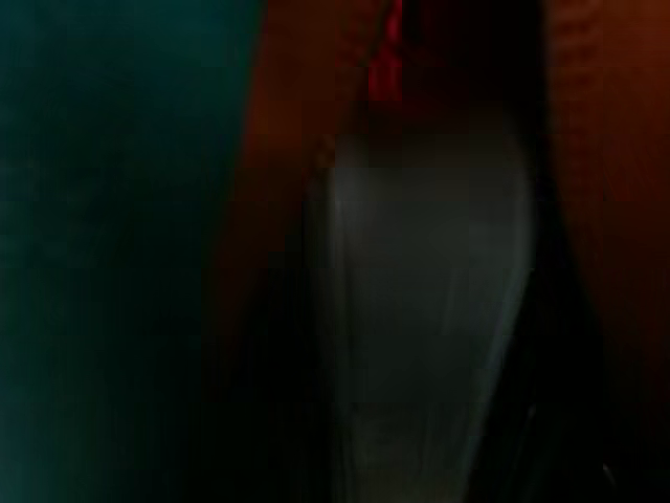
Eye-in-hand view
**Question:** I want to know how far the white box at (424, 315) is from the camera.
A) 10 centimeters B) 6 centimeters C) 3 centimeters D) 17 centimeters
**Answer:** B)

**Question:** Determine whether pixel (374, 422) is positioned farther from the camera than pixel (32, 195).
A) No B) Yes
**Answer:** B)

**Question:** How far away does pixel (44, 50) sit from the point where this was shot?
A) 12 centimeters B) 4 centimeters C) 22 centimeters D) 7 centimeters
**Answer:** B)

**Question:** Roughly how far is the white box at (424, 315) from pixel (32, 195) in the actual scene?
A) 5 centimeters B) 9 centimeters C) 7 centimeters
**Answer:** A)

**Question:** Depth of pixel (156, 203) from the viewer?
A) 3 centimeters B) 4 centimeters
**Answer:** B)

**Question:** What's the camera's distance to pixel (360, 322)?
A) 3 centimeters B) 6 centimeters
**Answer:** B)

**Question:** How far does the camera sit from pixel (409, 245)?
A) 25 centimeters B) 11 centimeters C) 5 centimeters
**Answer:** C)

